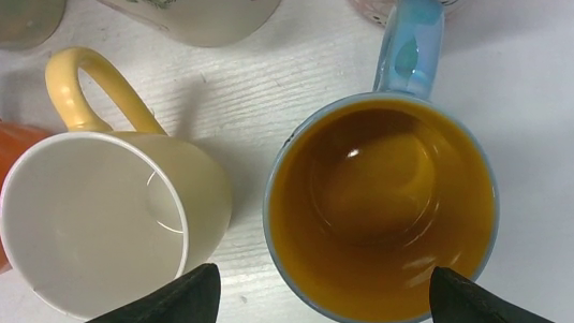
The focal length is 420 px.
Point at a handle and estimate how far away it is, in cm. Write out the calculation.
Location: (412, 41)
Opposite edges: (383, 39), (439, 50)
Size in the image = √((439 − 383)² + (50 − 39)²) = 57 px
True size ≈ 2.2 cm
Depth = focal length × true size / size in the image = 420 × 2.2 / 57 = 16.2 cm
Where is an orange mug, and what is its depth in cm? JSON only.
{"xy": [11, 137], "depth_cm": 22.4}
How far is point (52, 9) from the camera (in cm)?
24.0
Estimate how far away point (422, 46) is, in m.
0.151
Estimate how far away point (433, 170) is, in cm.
24.0
